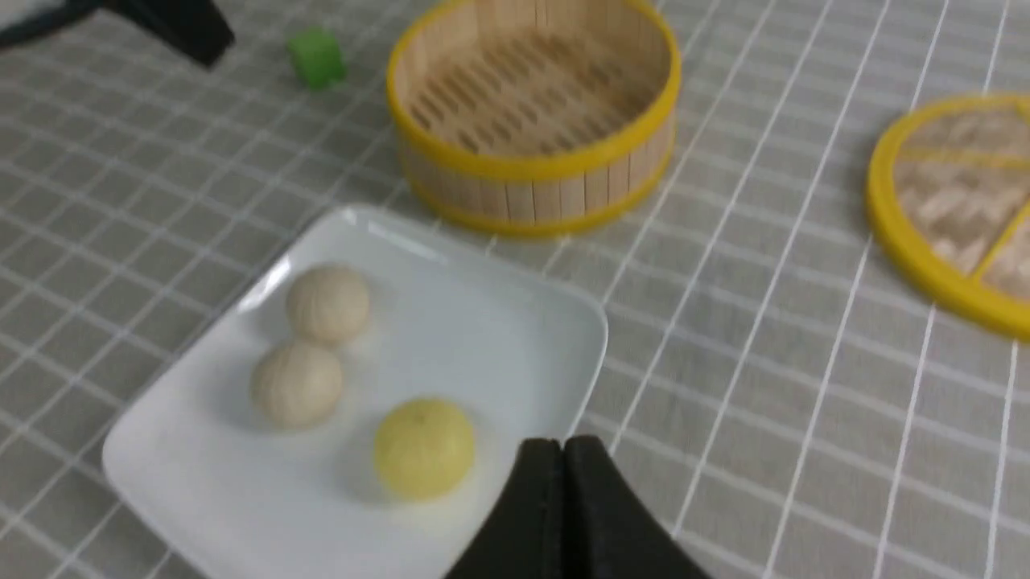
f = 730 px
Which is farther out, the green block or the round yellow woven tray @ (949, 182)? The green block.
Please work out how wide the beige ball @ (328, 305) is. 5.1 cm.
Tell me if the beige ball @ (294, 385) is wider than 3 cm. Yep.
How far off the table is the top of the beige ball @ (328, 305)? 5.6 cm.
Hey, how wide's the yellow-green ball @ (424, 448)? 5.3 cm.
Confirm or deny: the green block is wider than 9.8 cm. Nope.
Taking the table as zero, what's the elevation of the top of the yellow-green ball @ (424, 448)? 5.8 cm.
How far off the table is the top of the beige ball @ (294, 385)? 5.3 cm.
